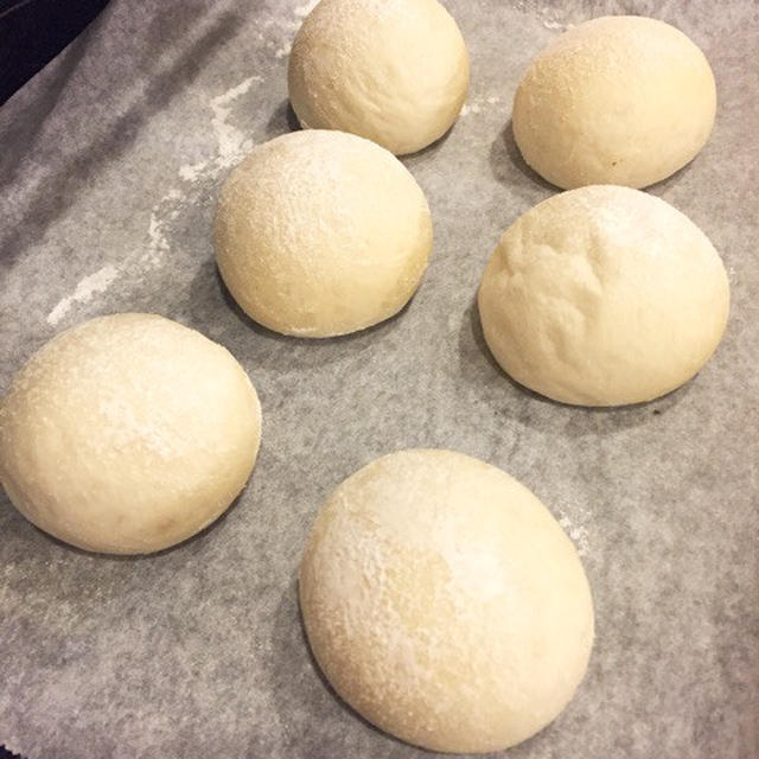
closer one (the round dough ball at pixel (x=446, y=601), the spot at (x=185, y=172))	The round dough ball at pixel (x=446, y=601)
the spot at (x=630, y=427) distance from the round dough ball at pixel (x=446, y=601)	10.5 cm
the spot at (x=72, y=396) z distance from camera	35.8 cm
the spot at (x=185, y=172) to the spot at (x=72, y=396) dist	13.4 cm
